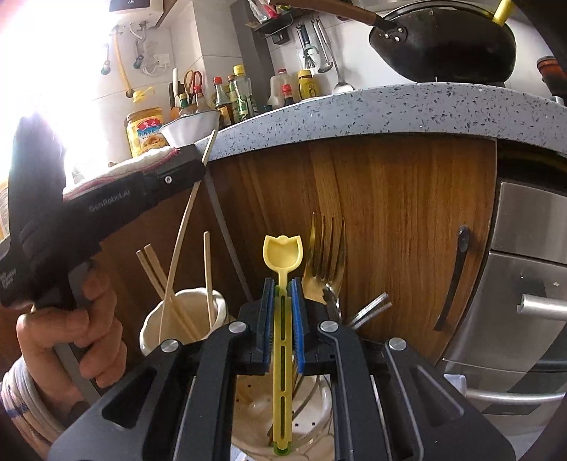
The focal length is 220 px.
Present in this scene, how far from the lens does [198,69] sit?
25.35 inches

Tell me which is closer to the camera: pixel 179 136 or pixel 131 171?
pixel 131 171

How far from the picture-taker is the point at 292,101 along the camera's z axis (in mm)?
662

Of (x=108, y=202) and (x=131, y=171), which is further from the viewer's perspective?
(x=131, y=171)

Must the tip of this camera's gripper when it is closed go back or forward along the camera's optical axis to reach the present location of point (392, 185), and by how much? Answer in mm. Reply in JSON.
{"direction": "forward", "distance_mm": 73}

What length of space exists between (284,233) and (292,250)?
220mm

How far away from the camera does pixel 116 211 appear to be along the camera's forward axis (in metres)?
0.091

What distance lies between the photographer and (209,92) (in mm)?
662

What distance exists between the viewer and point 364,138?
0.199 meters

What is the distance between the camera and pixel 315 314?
0.292ft

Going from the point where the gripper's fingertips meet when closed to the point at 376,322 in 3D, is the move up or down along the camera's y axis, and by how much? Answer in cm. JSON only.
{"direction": "down", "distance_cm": 10.4}

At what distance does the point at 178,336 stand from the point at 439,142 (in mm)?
299

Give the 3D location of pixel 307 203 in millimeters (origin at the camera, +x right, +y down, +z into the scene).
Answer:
(36, -39, 293)

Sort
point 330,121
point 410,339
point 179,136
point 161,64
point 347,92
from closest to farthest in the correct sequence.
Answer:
point 347,92 → point 330,121 → point 410,339 → point 179,136 → point 161,64

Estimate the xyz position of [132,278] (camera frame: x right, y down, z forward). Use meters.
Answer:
(-0.277, 0.086, 0.333)

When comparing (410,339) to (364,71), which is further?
(364,71)

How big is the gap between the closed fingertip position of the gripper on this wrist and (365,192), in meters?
0.159

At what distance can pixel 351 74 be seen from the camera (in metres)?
0.597

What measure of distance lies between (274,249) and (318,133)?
0.453ft

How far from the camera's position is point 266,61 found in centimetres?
72.9

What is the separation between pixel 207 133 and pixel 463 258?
619mm

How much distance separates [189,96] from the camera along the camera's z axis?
63.5cm

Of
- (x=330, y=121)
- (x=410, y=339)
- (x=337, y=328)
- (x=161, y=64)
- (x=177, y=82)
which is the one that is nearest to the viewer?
(x=337, y=328)

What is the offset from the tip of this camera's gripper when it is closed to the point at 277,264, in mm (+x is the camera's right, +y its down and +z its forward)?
(-3, -18, -3)

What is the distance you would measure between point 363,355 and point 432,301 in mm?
235

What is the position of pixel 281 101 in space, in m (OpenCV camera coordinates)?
(0.003, -0.471, 0.685)

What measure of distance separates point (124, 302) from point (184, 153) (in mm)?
303
